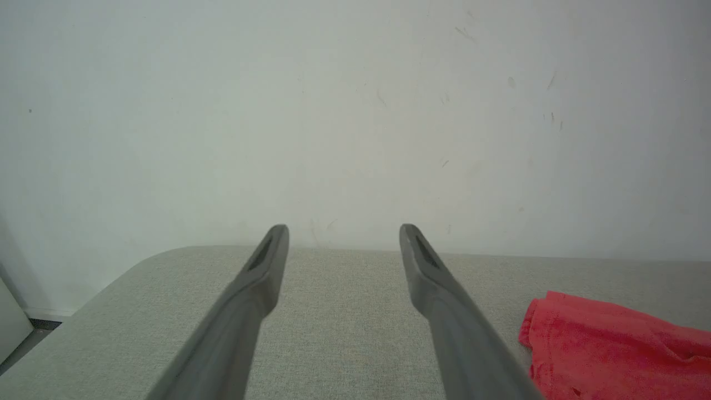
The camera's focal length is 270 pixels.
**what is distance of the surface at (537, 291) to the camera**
Around 30.0 centimeters.

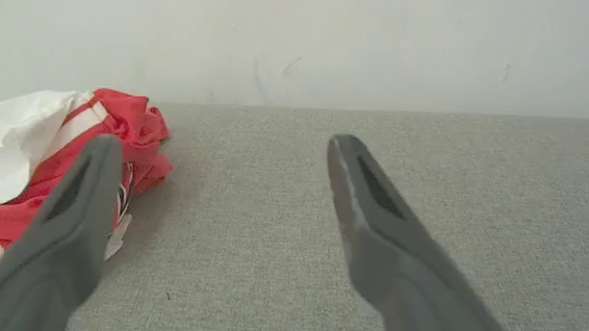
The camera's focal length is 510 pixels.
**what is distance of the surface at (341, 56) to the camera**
Around 55.4 centimeters.

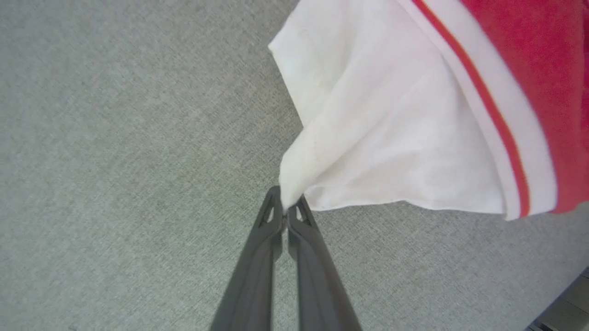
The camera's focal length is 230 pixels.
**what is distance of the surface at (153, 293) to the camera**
Around 12.0 centimeters.

